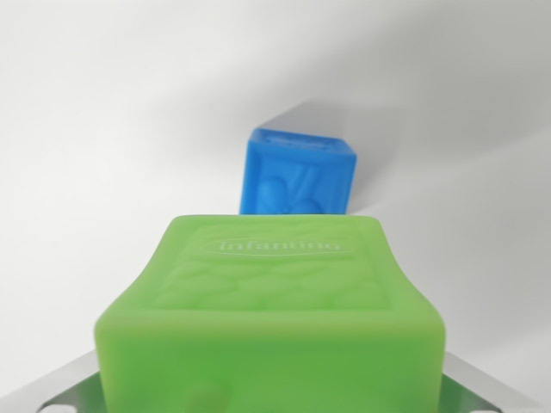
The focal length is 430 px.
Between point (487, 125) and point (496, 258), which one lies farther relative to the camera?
point (496, 258)

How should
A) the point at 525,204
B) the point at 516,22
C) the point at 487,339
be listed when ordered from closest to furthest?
the point at 516,22 → the point at 525,204 → the point at 487,339

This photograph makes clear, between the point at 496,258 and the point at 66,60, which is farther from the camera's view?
the point at 496,258

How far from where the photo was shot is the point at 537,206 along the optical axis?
0.268m

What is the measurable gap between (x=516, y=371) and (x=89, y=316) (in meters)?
0.292

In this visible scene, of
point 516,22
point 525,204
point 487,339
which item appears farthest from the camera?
point 487,339

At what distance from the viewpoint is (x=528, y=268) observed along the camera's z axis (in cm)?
28.0

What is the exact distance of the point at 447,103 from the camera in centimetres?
25.1

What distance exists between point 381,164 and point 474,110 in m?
0.060

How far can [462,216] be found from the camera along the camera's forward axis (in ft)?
0.887

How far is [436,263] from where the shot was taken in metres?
0.279

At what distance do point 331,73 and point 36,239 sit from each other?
20.8cm

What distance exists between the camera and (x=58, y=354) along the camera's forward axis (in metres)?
0.300

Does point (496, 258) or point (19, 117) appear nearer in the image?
point (19, 117)

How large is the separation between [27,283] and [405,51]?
273mm

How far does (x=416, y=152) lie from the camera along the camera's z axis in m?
0.259

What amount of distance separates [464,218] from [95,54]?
0.236m

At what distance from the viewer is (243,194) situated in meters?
0.219

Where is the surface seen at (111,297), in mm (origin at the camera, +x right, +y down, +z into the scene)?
(-112, 59, 287)

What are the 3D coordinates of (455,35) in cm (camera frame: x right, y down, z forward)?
(9.4, -9.4, 24.0)

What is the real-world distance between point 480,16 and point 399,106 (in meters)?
0.062

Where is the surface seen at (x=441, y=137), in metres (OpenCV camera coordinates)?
(0.093, -0.041, 0.256)

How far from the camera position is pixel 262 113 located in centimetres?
25.3
